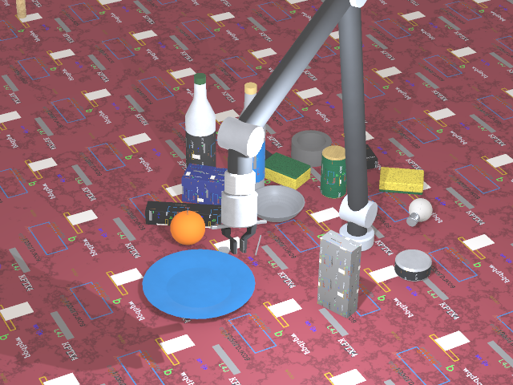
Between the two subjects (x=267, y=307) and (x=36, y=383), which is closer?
(x=36, y=383)

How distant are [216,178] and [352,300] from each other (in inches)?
21.26

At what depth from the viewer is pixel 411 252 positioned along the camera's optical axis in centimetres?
314.1

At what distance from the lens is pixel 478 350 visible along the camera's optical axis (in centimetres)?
290.8

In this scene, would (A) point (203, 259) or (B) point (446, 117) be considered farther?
(B) point (446, 117)

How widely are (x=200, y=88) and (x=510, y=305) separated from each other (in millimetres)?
910

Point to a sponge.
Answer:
(286,171)

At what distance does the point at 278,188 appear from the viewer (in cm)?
335.9

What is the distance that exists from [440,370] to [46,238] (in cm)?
100.6

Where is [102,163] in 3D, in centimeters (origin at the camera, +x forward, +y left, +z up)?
(350.3, 40.2, 7.6)

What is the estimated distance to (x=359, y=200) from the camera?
10.244 feet

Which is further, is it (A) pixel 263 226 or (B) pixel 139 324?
(A) pixel 263 226

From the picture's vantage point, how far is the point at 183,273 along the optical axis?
10.220 ft

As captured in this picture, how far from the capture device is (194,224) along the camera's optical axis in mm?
3169

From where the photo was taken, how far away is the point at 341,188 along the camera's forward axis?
132.48 inches

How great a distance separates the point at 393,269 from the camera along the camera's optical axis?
123.78 inches

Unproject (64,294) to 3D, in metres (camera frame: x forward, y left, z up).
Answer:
(3.050, 0.436, -0.232)

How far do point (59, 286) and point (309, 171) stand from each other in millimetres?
741
